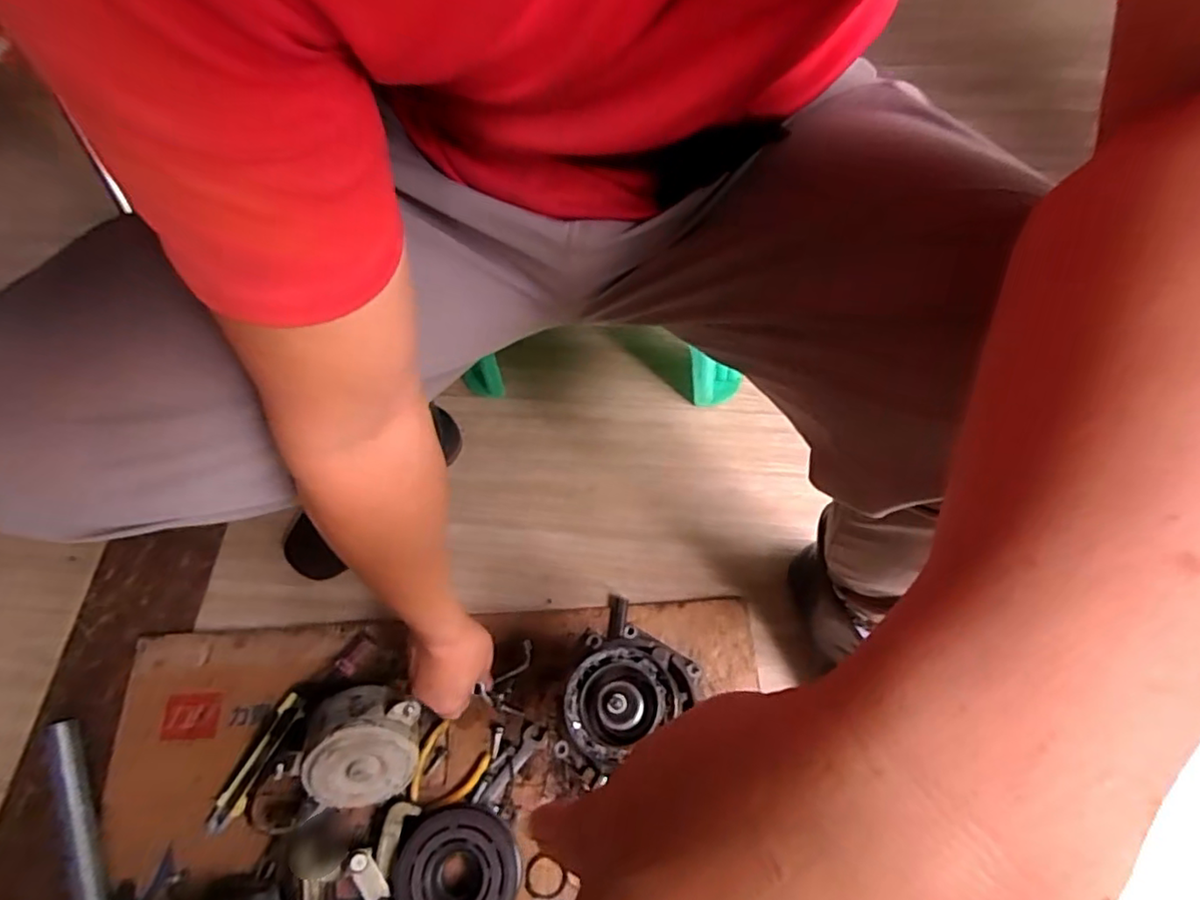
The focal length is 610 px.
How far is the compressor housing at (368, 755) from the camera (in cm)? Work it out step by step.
Edges: (361, 685), (361, 810)
Real size ≈ 11.9 cm
Size in the image = 810 - 685 = 125 px
Distance from the camera = focal length · real size / size in the image = 610 · 11.9 / 125 = 58.1 cm
